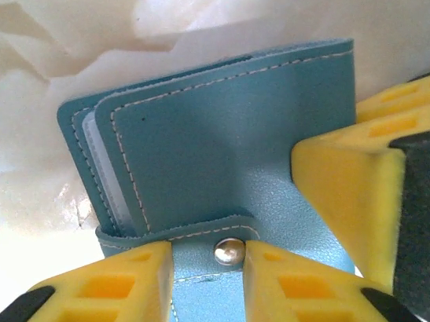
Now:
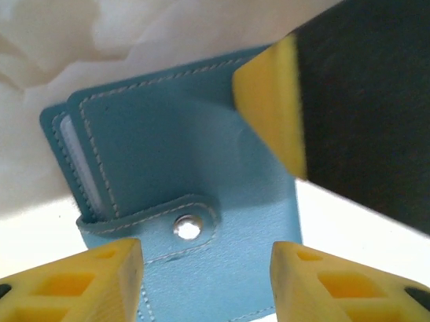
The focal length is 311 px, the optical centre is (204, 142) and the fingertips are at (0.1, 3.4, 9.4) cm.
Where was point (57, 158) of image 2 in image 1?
[75, 160]
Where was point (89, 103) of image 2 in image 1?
[122, 112]
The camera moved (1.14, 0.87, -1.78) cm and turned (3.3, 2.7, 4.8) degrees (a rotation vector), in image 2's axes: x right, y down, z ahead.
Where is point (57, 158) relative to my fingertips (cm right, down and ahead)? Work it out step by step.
Same point in image 1: (75, 160)
Lens distortion: small
Without the rotation = (75, 160) rotated by (-3.3, -2.7, -4.8) degrees = (59, 190)
Shift in y = 190 − 158 = 32 px
Pixels from centre = 190 − 142 = 48 px
Depth = (focal length × move down − pixels from centre × move ahead) / shift = (311 × 0.87 − 48 × (-1.78)) / 32 = (270.57 − (-85.44)) / 32 = 356.01 / 32 = 11.1 cm
Right of the camera = (x − centre x) × depth / focal length = (57 − 204) × 11.1 / 311 = -5.2 cm
Down from the camera = (y − centre y) × depth / focal length = (158 − 142) × 11.1 / 311 = 0.6 cm
Offset = (right, down, depth) − fingertips = (-5.2, 0.6, 11.1) − (0.1, 3.4, 9.4) = (-5.3, -2.8, 1.7) cm
Between the fingers? no
